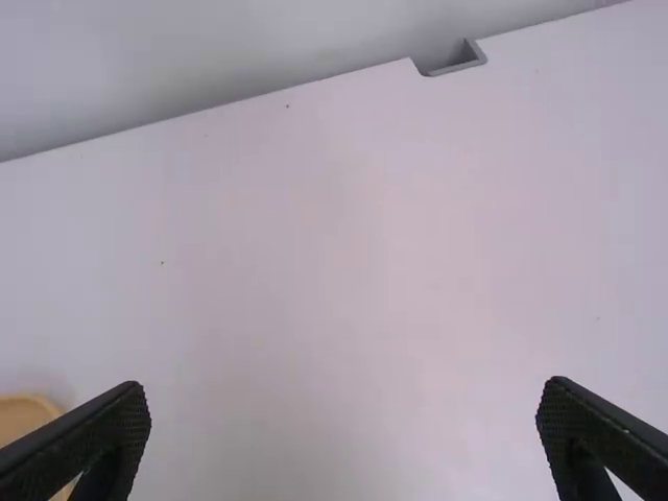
Input: In this picture, how far from the camera is the surface at (51,248)?
Output: 287 mm
Input: In this picture, how far from the camera is the surface at (613,278)?
Output: 278 mm
Input: In this picture, how far from the camera is the surface at (404,191)?
Output: 308 mm
Input: In this picture, how far from the camera is the surface at (364,421)?
Output: 239 mm
Input: In this picture, how far from the camera is the surface at (356,329)?
Output: 262 mm
